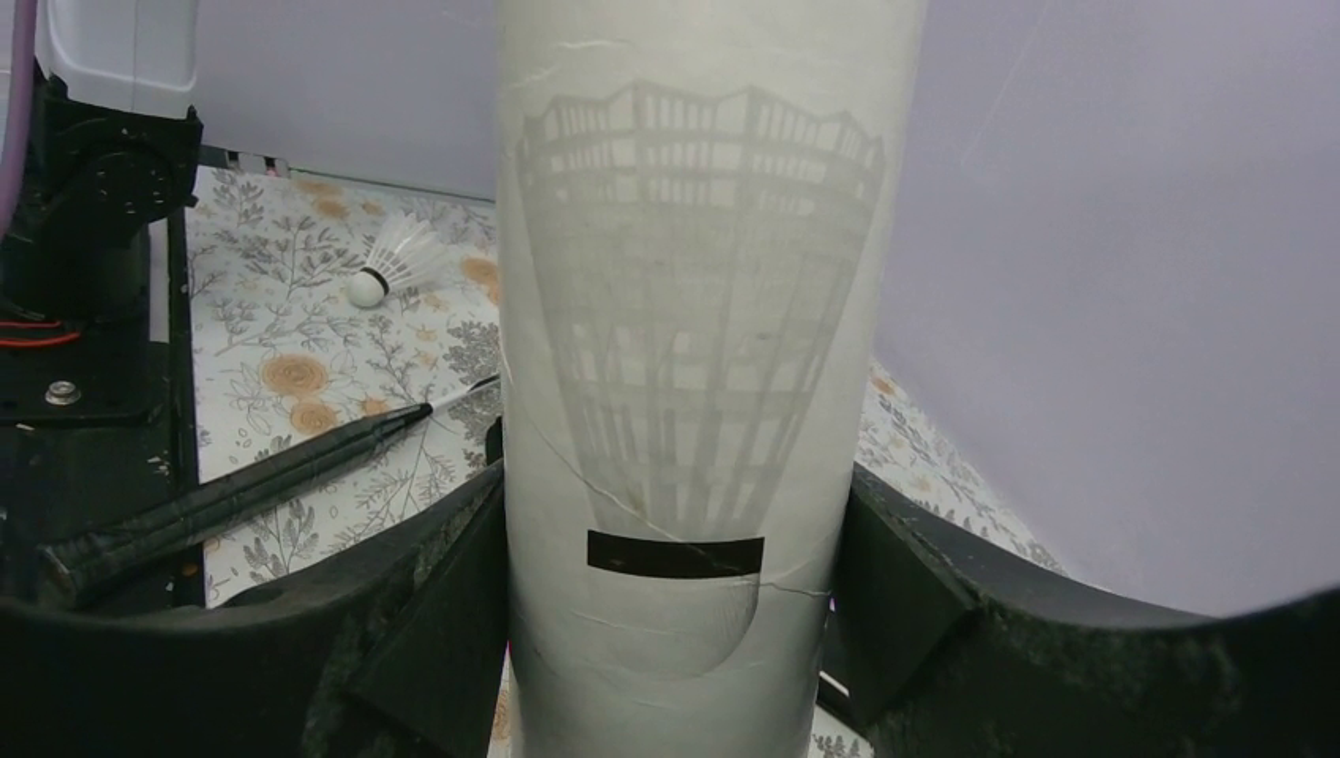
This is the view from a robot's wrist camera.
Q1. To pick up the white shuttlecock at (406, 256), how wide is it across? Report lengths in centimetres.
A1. The white shuttlecock at (406, 256): about 5 cm.

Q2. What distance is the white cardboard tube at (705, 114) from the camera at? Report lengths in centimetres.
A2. Estimated at 8 cm.

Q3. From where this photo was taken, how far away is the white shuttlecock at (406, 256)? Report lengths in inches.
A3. Somewhere near 21 in.

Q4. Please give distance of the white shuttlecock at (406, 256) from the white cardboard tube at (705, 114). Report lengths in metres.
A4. My estimate is 0.51 m.

